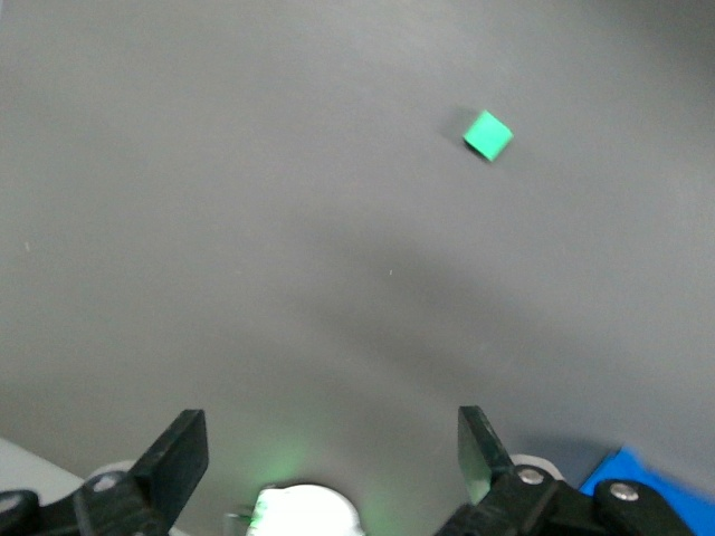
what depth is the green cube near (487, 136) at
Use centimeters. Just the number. 48.6
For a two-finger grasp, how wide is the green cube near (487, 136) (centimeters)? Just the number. 4.4
